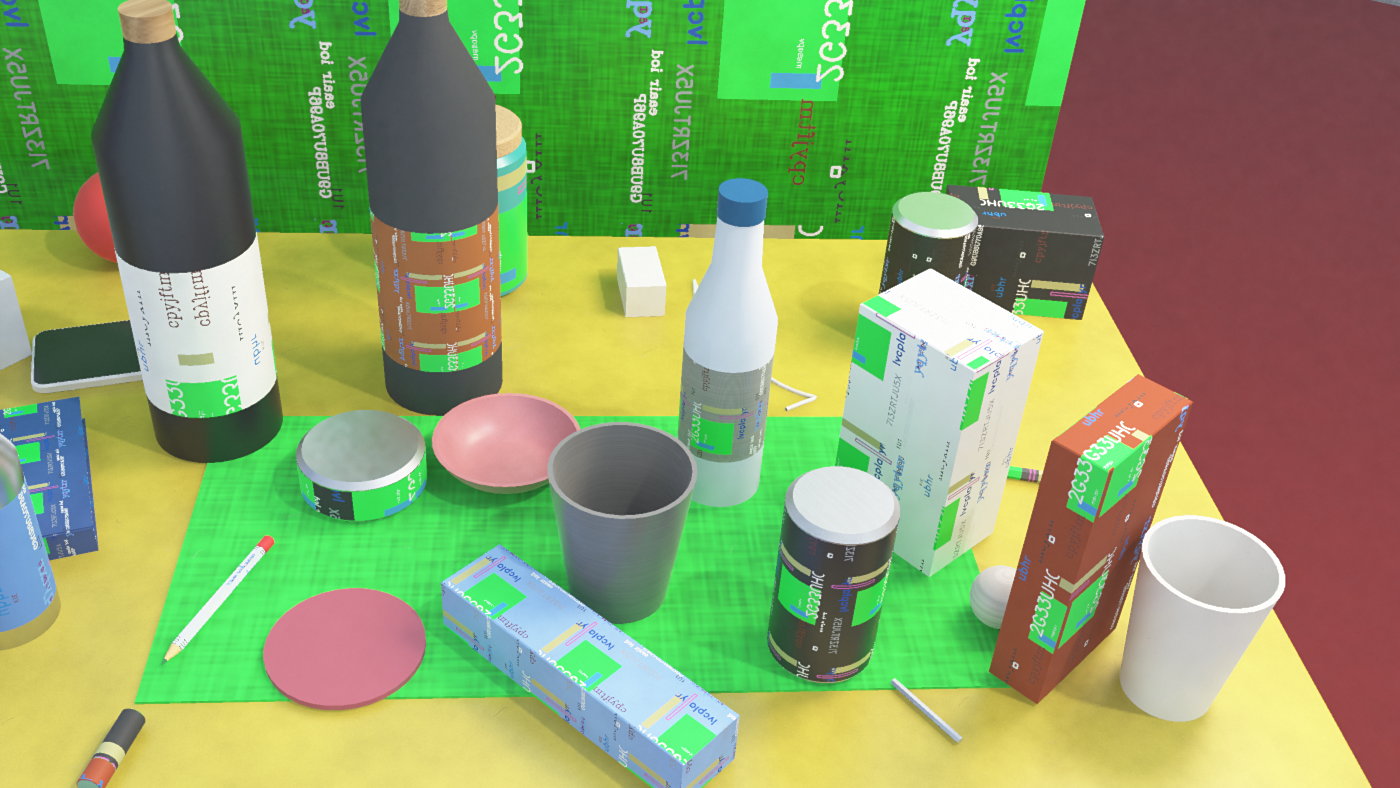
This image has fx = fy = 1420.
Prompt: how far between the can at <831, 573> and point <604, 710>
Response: Approx. 148 millimeters.

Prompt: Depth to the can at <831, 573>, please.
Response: Approx. 800 millimeters.

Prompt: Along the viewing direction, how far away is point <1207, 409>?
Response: Approx. 2203 millimeters.

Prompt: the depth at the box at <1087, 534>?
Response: Approx. 773 millimeters.

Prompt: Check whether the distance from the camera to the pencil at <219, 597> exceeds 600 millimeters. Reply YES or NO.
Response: YES.

